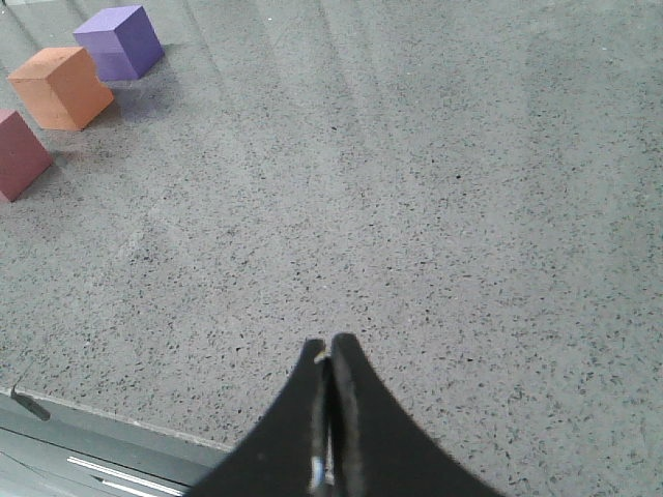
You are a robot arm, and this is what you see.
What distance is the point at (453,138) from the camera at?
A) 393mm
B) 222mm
A)
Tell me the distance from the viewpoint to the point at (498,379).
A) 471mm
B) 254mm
B)
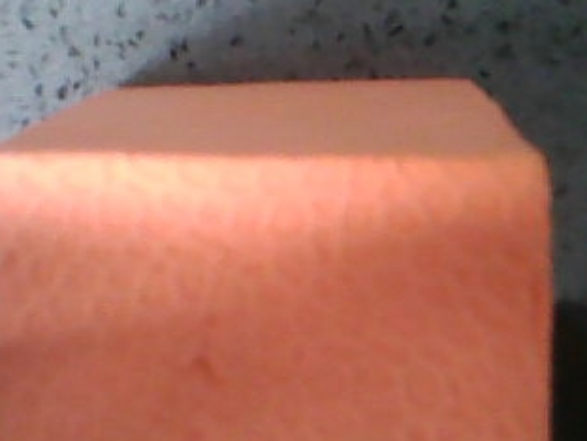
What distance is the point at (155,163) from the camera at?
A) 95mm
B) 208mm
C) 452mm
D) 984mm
A)
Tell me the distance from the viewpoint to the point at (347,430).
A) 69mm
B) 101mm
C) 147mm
B)
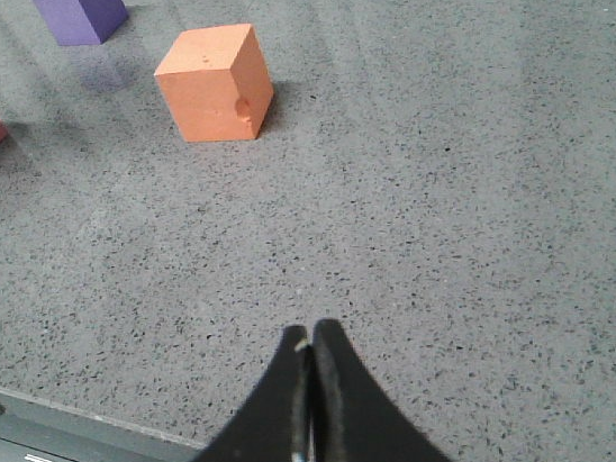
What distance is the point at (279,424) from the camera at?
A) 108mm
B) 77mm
B)
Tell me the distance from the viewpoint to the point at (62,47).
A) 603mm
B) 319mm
A)
